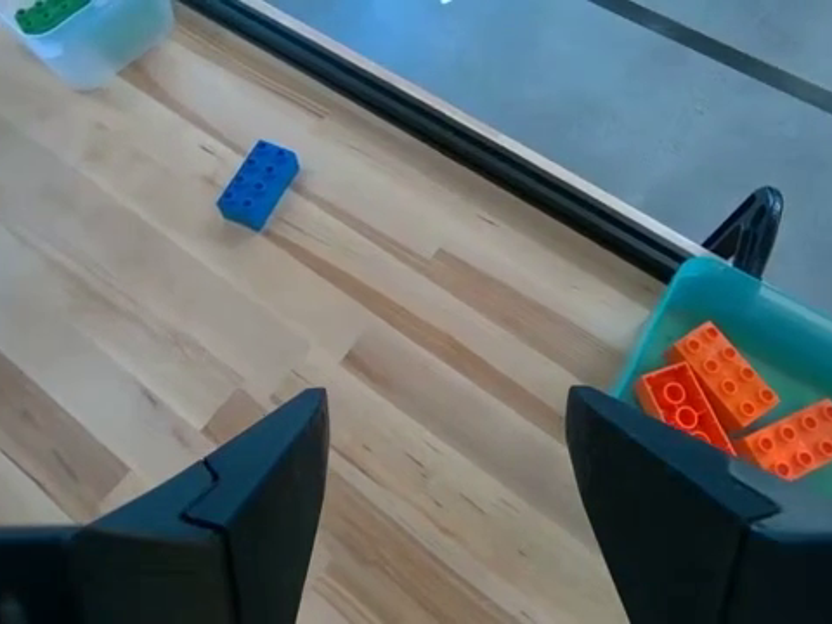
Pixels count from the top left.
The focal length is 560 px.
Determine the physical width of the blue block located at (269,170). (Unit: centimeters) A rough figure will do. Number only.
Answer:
4
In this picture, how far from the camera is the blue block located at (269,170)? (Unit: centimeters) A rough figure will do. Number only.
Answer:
42
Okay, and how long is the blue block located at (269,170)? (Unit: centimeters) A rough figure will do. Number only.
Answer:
7
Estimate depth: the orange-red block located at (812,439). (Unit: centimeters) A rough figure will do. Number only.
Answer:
34
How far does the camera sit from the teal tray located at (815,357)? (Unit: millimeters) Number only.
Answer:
351
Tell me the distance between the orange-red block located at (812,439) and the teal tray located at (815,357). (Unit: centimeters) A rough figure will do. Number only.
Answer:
5
